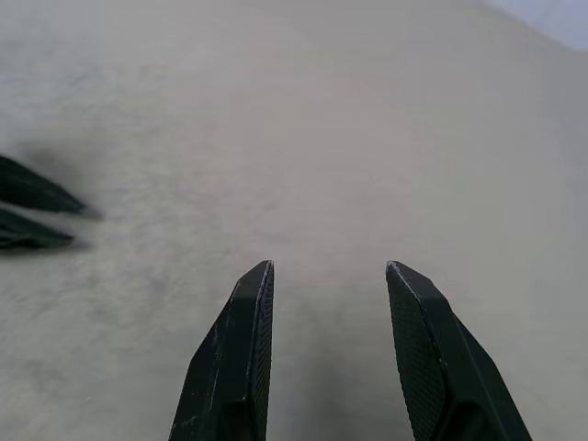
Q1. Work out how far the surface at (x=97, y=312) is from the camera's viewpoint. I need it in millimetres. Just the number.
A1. 170

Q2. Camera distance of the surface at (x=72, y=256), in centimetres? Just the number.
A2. 18.6

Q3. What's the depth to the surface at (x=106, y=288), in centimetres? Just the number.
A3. 17.9

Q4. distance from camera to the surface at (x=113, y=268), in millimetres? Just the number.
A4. 186

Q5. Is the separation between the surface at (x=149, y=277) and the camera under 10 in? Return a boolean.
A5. true

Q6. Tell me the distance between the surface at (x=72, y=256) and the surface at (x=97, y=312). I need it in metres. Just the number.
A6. 0.037

